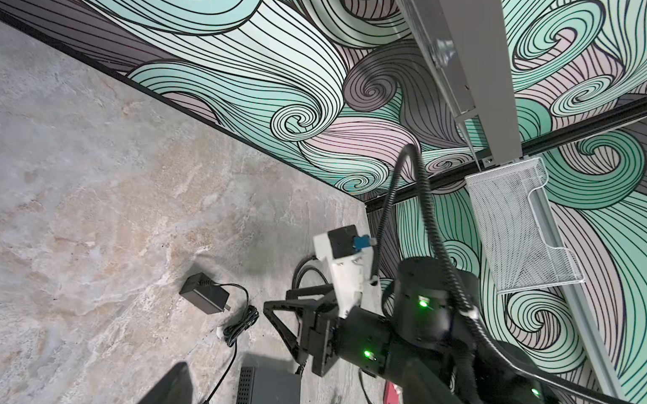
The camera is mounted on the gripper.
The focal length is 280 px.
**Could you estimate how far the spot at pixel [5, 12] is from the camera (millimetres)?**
290

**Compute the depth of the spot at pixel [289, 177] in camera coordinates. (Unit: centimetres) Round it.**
62

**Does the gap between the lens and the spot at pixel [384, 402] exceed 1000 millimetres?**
No.

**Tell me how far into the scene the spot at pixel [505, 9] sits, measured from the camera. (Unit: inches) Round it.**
17

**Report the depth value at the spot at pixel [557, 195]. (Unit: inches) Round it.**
29

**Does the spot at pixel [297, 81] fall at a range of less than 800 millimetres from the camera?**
Yes.

